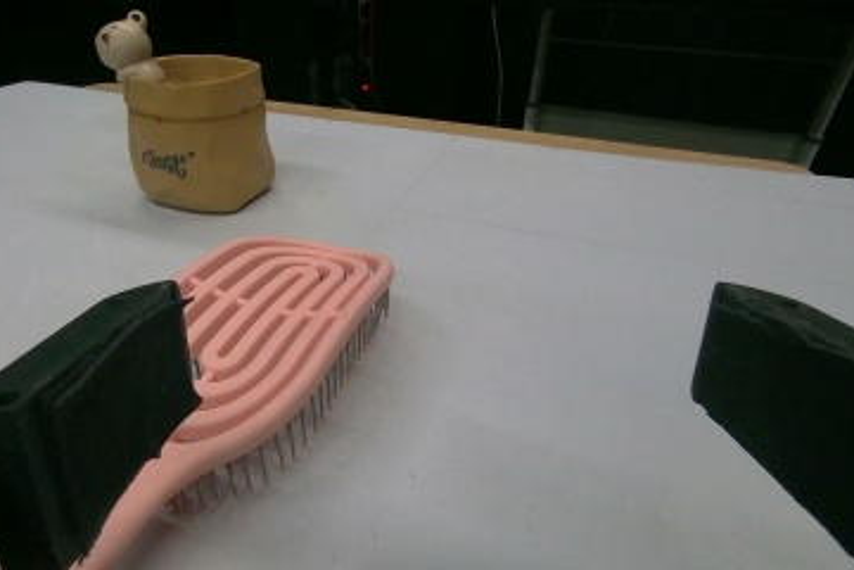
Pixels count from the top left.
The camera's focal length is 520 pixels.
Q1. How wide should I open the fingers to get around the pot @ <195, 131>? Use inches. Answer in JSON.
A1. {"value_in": 3.0}

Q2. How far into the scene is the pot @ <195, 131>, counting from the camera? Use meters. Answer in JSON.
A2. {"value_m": 0.278}

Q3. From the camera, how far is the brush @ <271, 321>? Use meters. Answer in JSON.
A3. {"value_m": 0.168}

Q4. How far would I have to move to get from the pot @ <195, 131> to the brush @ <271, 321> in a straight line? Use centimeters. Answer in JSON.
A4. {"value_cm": 16.0}

